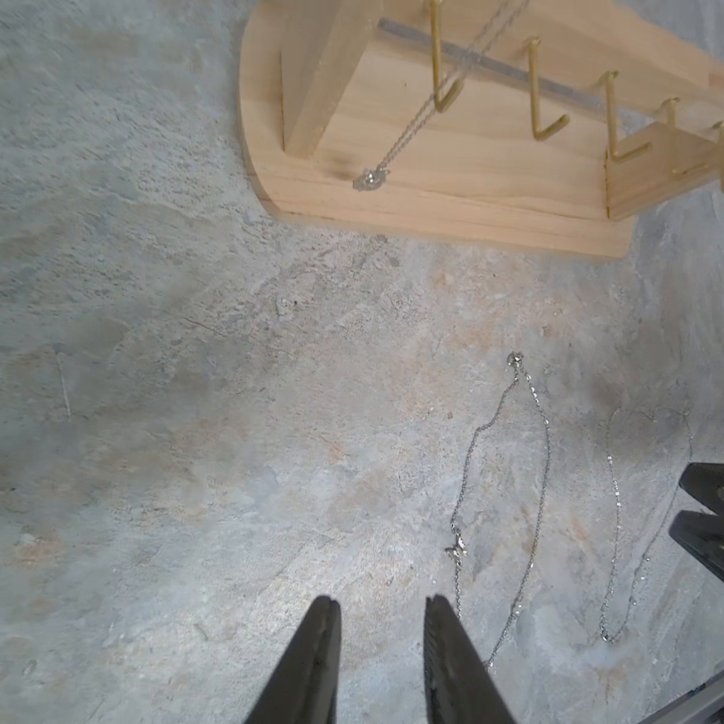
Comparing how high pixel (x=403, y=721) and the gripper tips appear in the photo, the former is lower.
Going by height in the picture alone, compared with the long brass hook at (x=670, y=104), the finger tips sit lower.
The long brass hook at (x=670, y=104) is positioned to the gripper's right.
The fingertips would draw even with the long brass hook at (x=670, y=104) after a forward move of 132mm.
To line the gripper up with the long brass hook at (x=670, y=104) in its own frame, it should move 118mm right and 107mm up.
